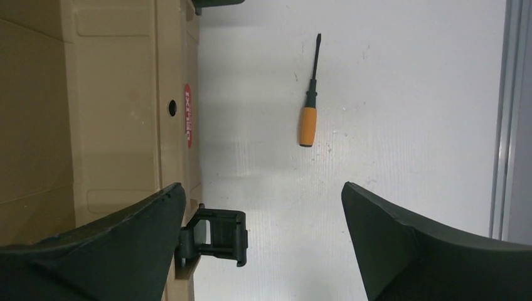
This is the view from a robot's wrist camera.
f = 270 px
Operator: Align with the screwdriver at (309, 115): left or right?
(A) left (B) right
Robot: B
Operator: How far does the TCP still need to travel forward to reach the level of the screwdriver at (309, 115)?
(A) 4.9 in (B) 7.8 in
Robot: B
